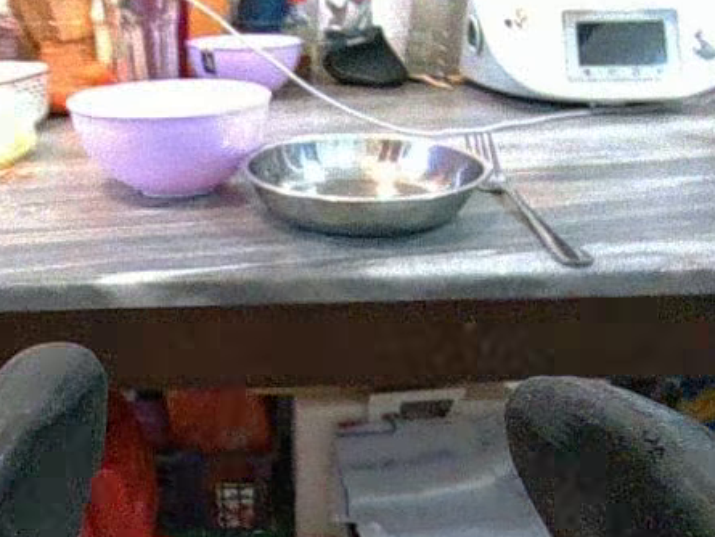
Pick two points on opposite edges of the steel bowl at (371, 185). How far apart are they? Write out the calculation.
Actual size ≈ 12.8 cm
Opposite edges: (254, 185), (479, 185)
Size in pixels = 479 − 254 = 225 px
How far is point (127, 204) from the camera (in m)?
0.44
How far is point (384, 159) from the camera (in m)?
0.46
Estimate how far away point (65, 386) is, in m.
0.08
